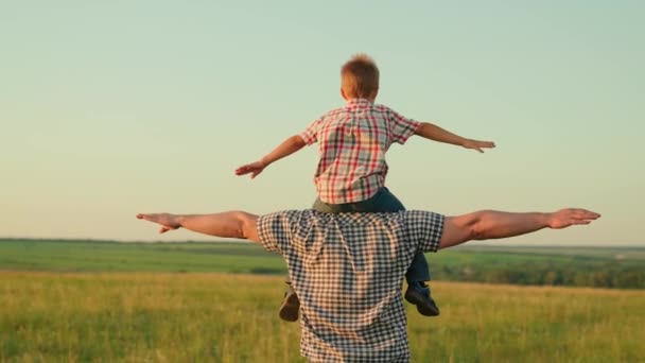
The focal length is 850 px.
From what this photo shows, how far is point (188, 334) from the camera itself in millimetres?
13961

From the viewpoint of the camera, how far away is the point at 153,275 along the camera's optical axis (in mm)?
31562

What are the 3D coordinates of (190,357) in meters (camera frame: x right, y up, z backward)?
(-1.76, -2.33, -11.36)

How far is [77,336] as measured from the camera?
43.9 ft

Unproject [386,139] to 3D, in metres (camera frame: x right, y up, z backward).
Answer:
(0.48, 0.31, -6.39)

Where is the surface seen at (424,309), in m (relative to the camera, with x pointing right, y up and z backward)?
(0.77, -0.97, -6.46)

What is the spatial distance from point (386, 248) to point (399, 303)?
0.48 metres

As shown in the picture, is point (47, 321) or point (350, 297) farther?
point (47, 321)

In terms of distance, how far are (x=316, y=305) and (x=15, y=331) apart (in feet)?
31.8

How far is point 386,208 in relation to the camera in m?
6.38

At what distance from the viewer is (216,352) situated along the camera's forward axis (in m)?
12.1

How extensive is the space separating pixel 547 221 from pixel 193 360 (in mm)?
6516

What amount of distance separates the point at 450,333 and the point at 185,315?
5121 mm

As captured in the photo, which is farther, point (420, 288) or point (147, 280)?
point (147, 280)

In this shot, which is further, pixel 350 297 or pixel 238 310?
pixel 238 310

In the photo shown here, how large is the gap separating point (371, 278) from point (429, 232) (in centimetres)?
53

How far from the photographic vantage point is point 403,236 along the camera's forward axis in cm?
612

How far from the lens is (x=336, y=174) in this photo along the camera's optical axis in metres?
6.28

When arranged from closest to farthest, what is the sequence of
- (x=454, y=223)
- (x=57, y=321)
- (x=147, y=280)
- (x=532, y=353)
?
(x=454, y=223)
(x=532, y=353)
(x=57, y=321)
(x=147, y=280)

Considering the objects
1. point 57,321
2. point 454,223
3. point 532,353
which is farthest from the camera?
point 57,321

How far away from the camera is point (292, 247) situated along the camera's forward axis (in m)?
6.30

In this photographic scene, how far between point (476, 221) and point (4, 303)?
1394 cm

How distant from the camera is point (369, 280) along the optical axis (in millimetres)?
6156
